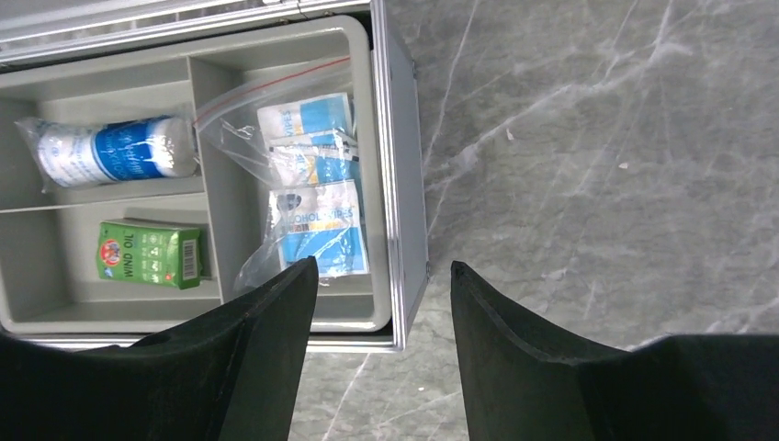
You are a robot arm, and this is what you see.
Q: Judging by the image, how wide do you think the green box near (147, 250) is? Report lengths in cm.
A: Approximately 3.5 cm.
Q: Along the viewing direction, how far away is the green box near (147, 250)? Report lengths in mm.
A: Depth: 222 mm.
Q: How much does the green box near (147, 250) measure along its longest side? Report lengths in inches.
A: 2.3 in or so.
